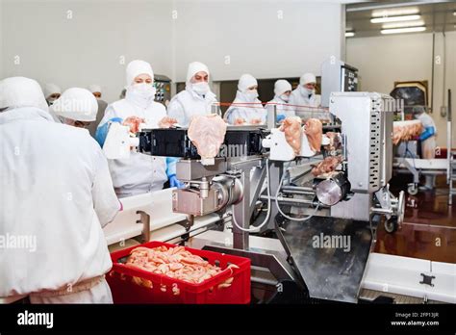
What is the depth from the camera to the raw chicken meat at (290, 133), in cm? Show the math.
Edges: (296, 116), (296, 155)
Real span across the view ~ 14.6 cm
Span in the image = 155 - 116 = 39 px
Focal length ~ 440 px
Depth = focal length * real span / span in the image = 440 * 14.6 / 39 = 164.7 cm
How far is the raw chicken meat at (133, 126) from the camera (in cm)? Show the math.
Edges: (122, 122), (144, 122)
Real span across the view ~ 8.5 cm
Span in the image = 144 - 122 = 22 px
Depth = focal length * real span / span in the image = 440 * 8.5 / 22 = 170.0 cm
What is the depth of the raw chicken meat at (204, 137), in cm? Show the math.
Edges: (208, 114), (209, 160)
Real span across the view ~ 14.6 cm
Span in the image = sqrt((209 - 208)**2 + (160 - 114)**2) = 46 px
Depth = focal length * real span / span in the image = 440 * 14.6 / 46 = 139.7 cm
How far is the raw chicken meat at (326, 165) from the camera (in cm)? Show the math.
Edges: (311, 170), (341, 161)
Real span across the view ~ 12.9 cm
Span in the image = sqrt((341 - 311)**2 + (170 - 161)**2) = 31 px
Depth = focal length * real span / span in the image = 440 * 12.9 / 31 = 183.1 cm
